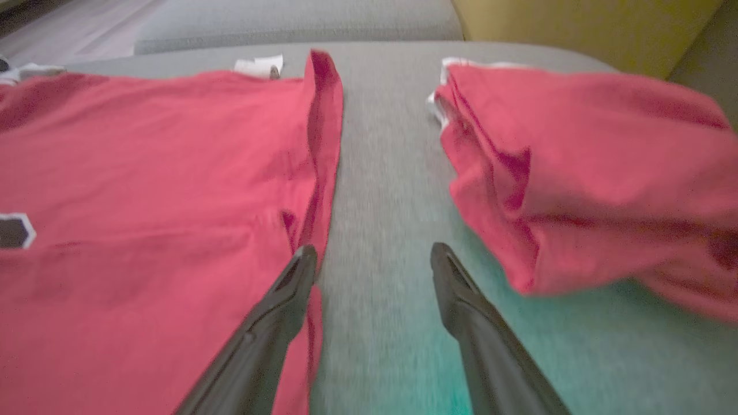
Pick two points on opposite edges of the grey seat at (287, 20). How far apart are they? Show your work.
Physical size ≈ 50.2 cm
Edge pixels: (142, 27), (456, 13)
Size in the image = √((456 - 142)² + (27 - 13)²) = 314 px
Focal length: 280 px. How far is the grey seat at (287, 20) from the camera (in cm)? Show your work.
Depth = focal length · physical size / size in the image = 280 · 50.2 / 314 = 44.8 cm
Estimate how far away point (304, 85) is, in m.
0.192
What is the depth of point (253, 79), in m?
0.212
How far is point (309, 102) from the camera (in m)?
0.173
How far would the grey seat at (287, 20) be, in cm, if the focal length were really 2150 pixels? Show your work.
Depth = focal length · physical size / size in the image = 2150 · 50.2 / 314 = 343.7 cm
